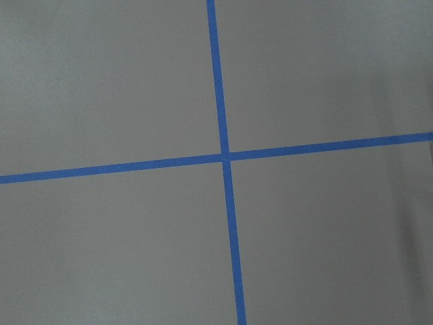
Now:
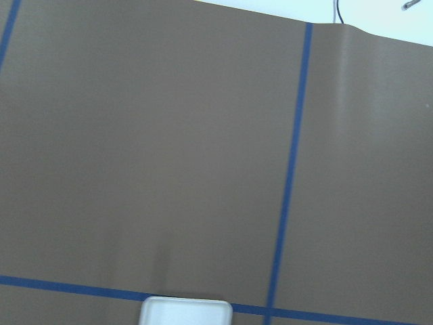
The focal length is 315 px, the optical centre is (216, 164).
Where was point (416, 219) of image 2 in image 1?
out of view
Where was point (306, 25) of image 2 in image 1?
out of view
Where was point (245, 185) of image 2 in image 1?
out of view
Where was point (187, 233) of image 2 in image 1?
[421, 68]
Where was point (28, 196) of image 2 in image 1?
[250, 70]
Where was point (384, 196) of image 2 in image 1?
out of view
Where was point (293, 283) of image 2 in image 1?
out of view
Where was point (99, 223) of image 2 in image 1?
[329, 80]
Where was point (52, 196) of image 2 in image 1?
[273, 64]
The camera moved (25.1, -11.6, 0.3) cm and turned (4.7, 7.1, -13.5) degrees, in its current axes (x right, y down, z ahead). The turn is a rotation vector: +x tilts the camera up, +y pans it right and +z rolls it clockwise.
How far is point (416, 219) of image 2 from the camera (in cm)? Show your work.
Match in image 1: out of view, so can't triangulate
Depth ≈ 43.6 cm
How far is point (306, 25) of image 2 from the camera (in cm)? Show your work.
Match in image 1: out of view, so can't triangulate
Depth ≈ 46.0 cm
